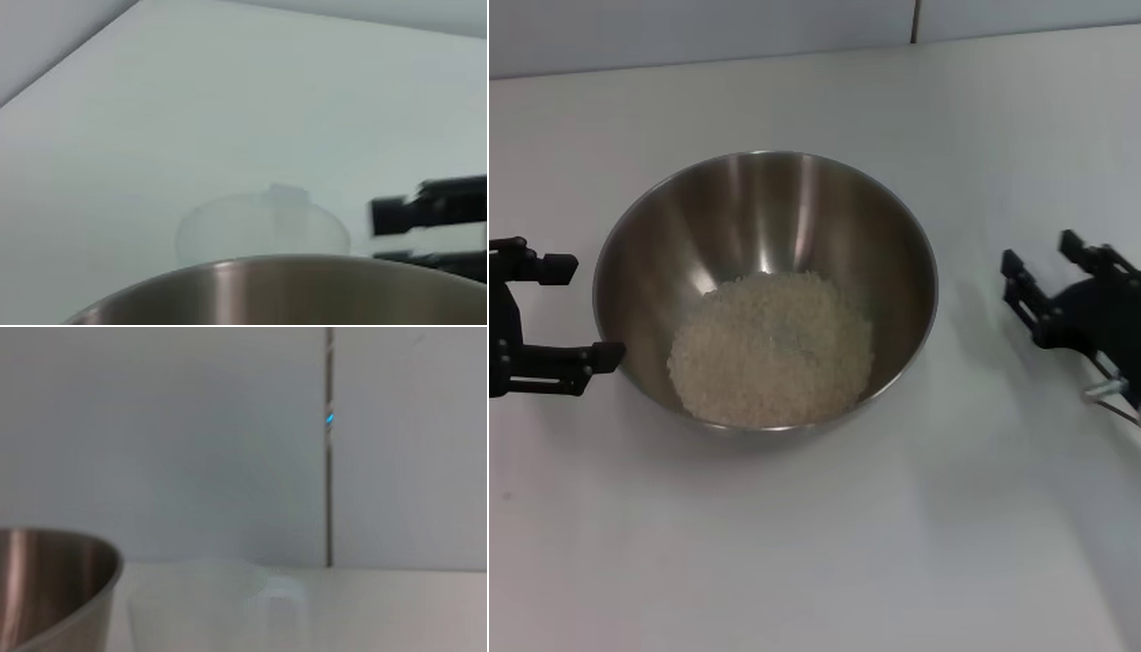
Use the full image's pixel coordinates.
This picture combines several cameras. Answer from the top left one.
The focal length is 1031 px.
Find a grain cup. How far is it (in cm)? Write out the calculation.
Position in the image: (263, 227)
Edges: (179, 229), (335, 217)
Span in the image = √((335 - 179)² + (229 - 217)²) = 156 px
Actual span ≈ 8.7 cm
Distance = focal length · actual span / span in the image = 1031 · 8.7 / 156 = 57.5 cm
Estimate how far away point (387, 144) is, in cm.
64.8
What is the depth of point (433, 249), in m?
0.550
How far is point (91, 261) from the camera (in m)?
0.541
